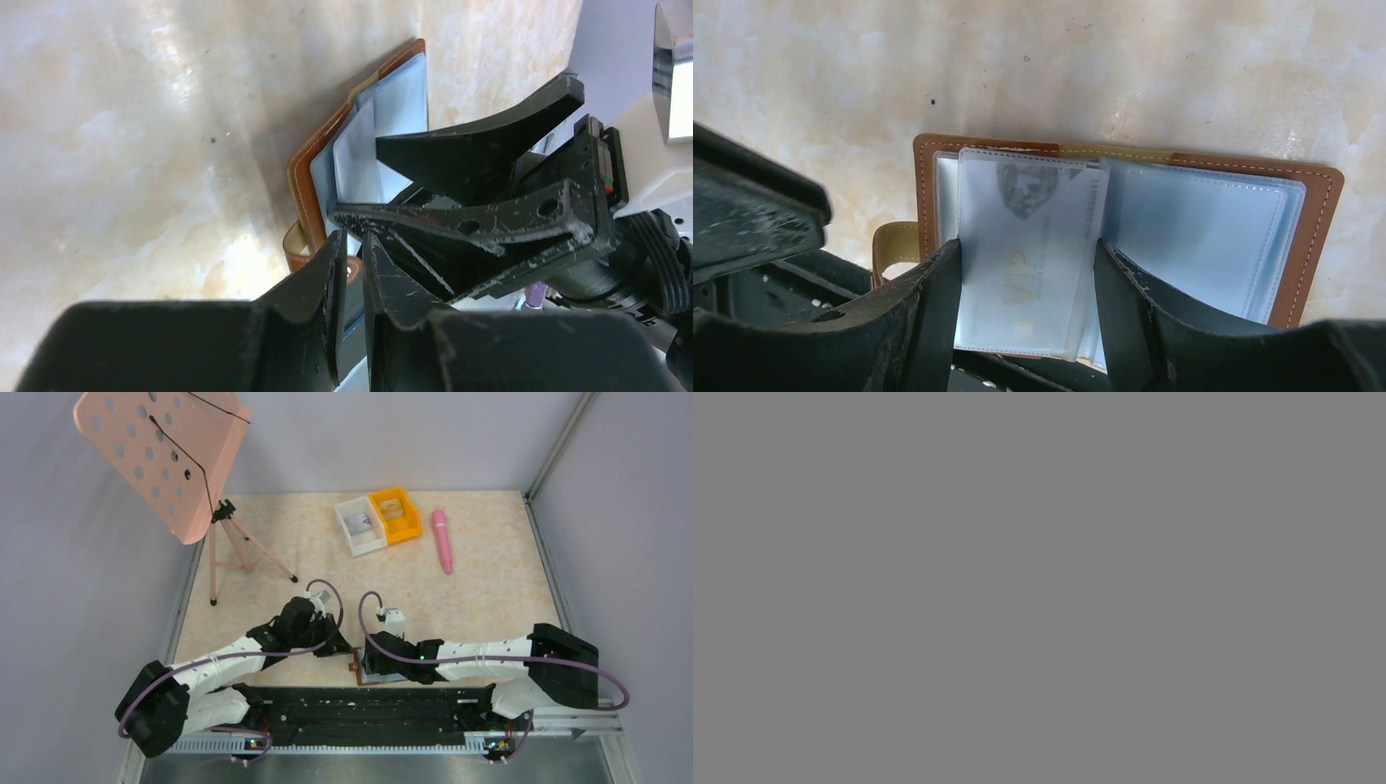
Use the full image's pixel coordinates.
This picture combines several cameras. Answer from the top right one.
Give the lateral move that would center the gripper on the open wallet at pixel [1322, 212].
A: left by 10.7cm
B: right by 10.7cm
B
